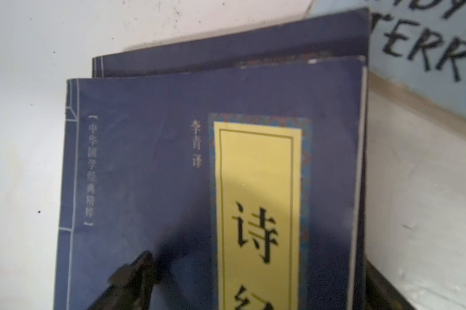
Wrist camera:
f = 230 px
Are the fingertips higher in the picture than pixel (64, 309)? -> yes
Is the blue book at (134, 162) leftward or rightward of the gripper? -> left
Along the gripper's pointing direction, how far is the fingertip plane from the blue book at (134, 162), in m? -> 0.025 meters
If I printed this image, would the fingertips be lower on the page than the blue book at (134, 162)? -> yes
